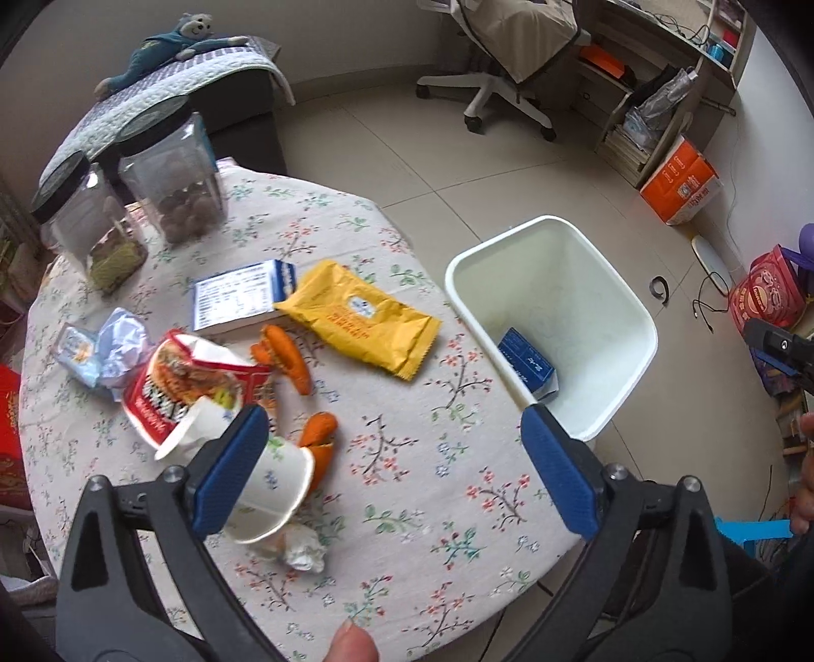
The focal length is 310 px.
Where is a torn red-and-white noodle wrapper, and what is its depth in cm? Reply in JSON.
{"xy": [194, 387], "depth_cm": 17.9}
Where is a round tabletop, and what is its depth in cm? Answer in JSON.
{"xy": [458, 489], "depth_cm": 21.3}
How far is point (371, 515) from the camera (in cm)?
20.2
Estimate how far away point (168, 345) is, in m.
0.181
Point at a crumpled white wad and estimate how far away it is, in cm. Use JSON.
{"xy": [306, 553], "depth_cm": 16.1}
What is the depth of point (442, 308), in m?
0.287
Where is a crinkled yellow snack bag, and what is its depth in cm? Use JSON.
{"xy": [367, 319], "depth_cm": 26.9}
